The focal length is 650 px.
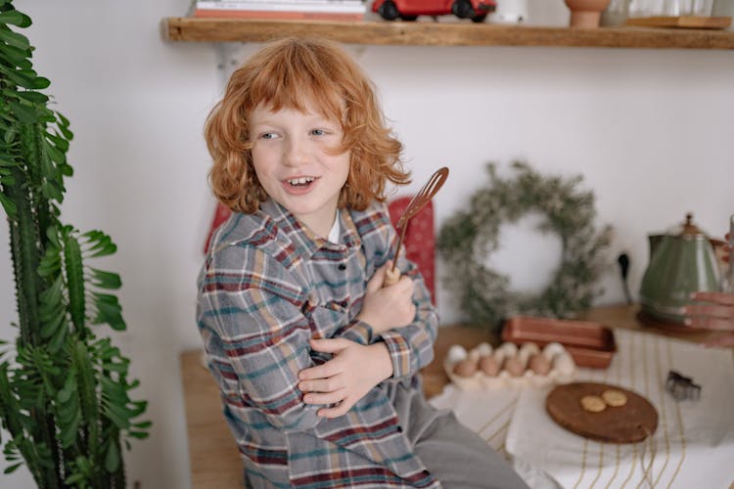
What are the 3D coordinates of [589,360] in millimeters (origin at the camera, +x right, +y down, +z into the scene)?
(479, 250, 1403)

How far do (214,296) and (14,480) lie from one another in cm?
84

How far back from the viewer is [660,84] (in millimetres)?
1716

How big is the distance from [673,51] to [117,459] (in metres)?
1.61

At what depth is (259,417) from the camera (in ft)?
3.22

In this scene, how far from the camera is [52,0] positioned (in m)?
1.27

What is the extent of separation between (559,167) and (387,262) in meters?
0.78

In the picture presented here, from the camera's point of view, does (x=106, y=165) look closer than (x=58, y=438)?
No

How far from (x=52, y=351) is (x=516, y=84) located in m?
1.19

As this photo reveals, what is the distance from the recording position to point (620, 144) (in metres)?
1.74

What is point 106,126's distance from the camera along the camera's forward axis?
1.36 meters

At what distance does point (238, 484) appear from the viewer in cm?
108

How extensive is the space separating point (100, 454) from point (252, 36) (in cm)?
78

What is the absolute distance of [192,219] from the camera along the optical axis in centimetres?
148

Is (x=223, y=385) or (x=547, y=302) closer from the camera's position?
(x=223, y=385)

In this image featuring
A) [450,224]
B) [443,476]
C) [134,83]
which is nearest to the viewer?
[443,476]

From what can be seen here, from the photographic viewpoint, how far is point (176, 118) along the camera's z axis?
4.62 ft

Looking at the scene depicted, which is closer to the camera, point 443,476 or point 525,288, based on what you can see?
point 443,476

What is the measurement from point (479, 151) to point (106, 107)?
87cm

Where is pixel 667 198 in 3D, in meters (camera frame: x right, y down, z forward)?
(0.84, -0.13, 1.82)

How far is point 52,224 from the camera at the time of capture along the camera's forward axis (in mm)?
1012

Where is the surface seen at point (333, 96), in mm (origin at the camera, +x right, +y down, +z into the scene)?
(-48, -209, 921)

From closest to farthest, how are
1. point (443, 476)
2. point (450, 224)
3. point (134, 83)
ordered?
point (443, 476) < point (134, 83) < point (450, 224)
